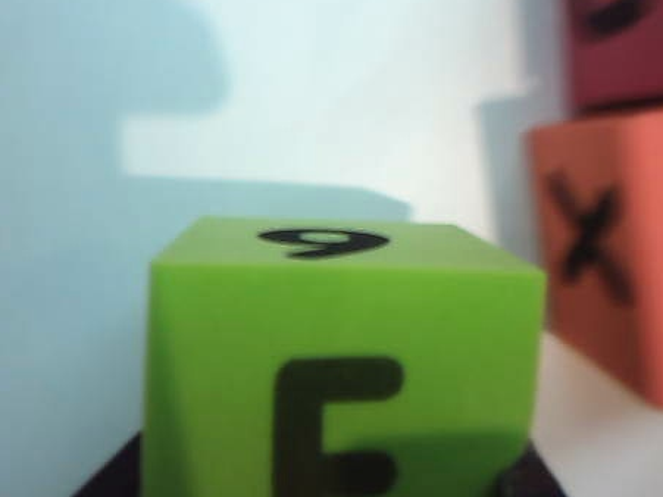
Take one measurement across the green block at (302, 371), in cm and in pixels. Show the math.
Physical span ≈ 5.1 cm
Edges: (148, 368), (534, 378)
Apparent span = √((534 - 148)² + (378 - 368)²) = 386 px
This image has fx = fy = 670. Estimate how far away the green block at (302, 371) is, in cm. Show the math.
Distance = focal length × physical span / apparent span = 670 × 5.1 / 386 = 8.9 cm
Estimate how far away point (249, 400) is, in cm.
8.6
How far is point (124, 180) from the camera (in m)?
0.144
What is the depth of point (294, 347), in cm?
8.7
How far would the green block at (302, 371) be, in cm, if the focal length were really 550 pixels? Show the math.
Distance = focal length × physical span / apparent span = 550 × 5.1 / 386 = 7.3 cm
